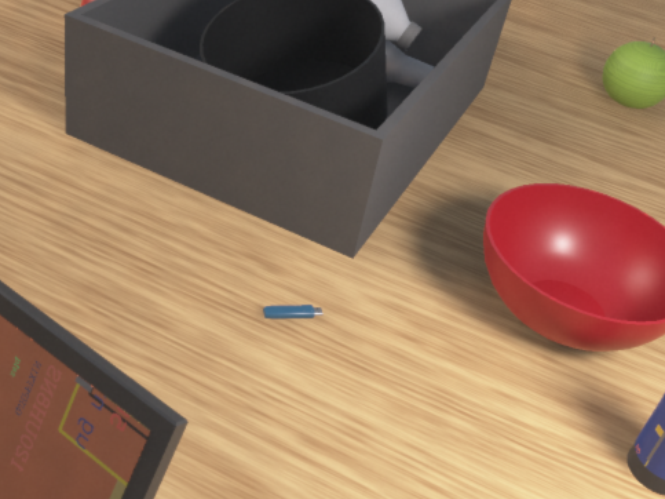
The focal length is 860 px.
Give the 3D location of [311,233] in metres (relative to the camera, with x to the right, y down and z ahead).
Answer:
(-0.018, -0.014, 0.743)

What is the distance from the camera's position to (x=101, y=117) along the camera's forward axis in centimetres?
77.6

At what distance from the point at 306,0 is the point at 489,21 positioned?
0.194m

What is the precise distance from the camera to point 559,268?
769 mm

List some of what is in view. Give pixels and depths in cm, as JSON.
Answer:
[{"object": "plug", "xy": [292, 312], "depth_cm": 66.4}, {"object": "bowl", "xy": [588, 268], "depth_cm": 76.7}, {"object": "pot", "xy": [304, 39], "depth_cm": 88.2}]

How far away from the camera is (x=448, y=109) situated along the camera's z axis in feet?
2.875

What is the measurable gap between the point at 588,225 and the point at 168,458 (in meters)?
0.534

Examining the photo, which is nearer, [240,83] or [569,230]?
[240,83]

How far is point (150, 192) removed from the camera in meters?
0.759

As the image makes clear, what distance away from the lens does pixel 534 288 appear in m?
0.636

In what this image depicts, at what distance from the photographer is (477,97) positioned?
1.018 m

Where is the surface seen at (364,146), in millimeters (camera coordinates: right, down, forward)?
(25, -80, 675)

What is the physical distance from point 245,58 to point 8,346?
56.4 cm

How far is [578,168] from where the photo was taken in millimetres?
929

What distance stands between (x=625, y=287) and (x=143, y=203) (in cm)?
42.2

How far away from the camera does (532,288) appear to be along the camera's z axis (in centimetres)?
63.7
